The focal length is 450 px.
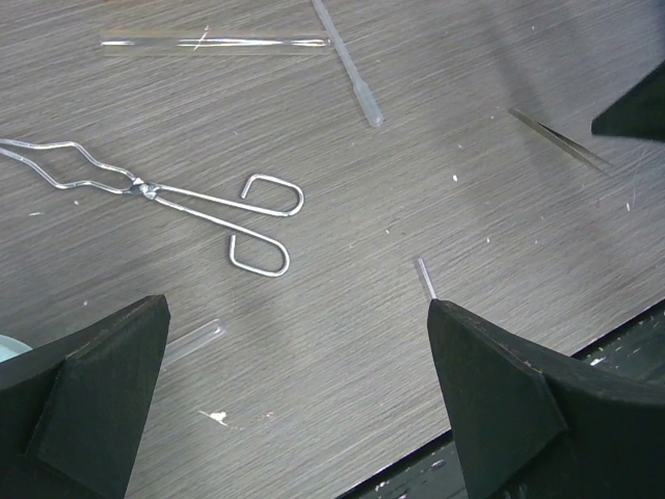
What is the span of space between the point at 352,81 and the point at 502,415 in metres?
0.333

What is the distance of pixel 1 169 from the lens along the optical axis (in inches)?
11.85

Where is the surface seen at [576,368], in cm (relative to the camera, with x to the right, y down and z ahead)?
(4.7, 2.3, 8.9)

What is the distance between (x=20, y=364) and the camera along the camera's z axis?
0.275 ft

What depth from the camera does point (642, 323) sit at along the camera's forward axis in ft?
1.452

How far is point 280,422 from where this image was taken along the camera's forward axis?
13.44 inches

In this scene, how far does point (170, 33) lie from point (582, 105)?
1.252 feet

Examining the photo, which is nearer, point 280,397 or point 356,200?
point 280,397

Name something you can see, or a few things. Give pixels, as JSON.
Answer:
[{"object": "thin clear rod", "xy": [211, 43]}]

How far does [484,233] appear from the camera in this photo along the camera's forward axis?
40.3cm

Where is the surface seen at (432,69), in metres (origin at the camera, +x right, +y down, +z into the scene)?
(0.088, -0.160, 0.403)

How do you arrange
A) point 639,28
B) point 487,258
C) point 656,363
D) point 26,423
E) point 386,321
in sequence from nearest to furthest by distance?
point 26,423
point 386,321
point 487,258
point 656,363
point 639,28

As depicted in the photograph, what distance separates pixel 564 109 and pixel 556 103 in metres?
0.010

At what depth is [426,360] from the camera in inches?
14.92

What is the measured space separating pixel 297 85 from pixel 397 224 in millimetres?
141

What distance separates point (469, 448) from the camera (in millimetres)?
116

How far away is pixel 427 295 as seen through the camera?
0.384m

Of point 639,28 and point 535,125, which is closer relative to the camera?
point 535,125
